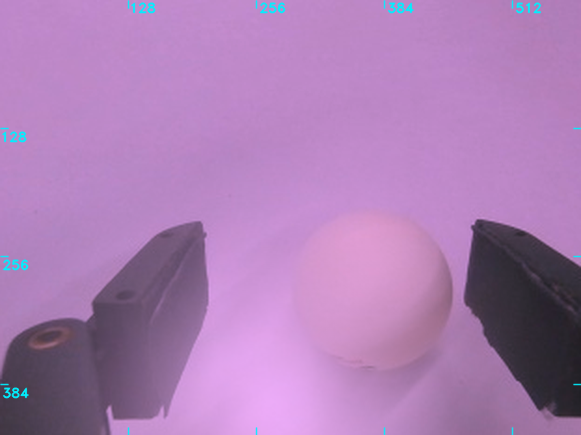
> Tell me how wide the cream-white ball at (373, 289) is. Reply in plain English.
I'd estimate 0.037 metres.
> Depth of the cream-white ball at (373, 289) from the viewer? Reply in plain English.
That's 0.087 metres.
